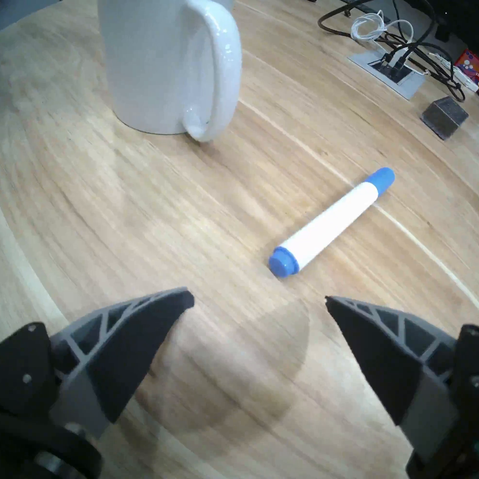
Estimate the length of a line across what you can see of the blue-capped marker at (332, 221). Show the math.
Actual size ≈ 1.7 cm
Opposite edges: (324, 211), (341, 232)
Apparent size = √((341 - 324)² + (232 - 211)²) = 27 px
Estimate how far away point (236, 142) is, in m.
0.175
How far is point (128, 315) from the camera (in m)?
0.075
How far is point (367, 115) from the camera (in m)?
0.250
